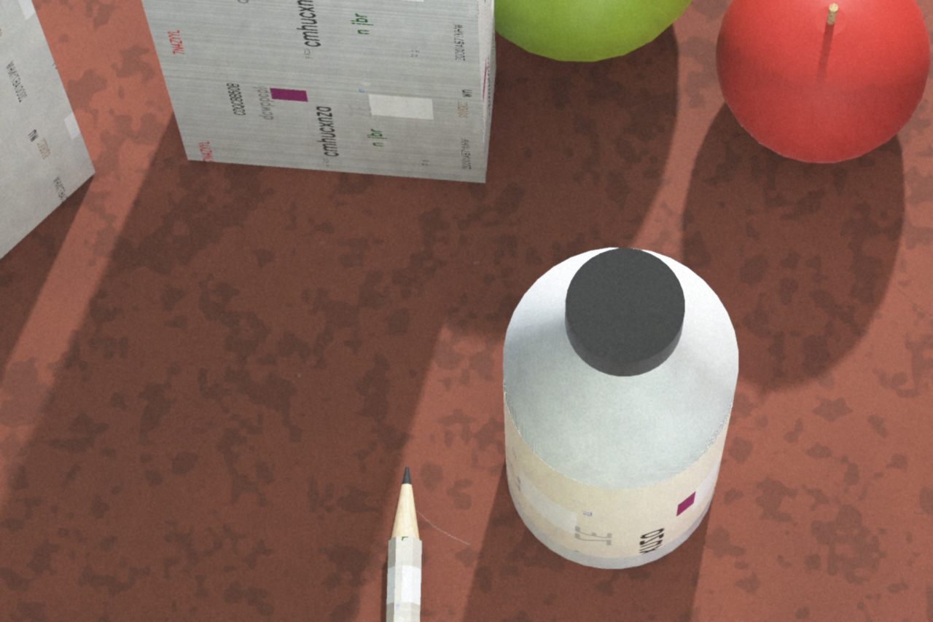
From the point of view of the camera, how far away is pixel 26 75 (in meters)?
0.962

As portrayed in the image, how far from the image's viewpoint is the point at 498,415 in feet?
3.401

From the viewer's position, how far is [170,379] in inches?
41.02

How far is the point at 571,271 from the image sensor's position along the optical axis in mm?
917

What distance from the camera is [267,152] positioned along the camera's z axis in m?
1.048

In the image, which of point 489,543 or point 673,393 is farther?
point 489,543

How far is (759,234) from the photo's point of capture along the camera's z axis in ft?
3.449

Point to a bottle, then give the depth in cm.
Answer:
(617, 405), 89.5 cm

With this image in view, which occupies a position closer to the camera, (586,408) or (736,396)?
(586,408)

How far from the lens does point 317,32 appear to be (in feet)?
3.108

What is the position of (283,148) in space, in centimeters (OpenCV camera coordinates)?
(-5.5, -4.9, 104.2)

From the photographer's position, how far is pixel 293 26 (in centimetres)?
94.5

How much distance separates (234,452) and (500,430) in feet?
0.259

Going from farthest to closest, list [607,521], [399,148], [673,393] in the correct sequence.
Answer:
1. [399,148]
2. [607,521]
3. [673,393]

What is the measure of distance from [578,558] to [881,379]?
0.348 feet

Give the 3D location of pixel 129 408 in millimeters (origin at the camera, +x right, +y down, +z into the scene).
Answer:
(-100, 29, 1040)

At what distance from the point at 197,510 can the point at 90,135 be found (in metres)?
0.123
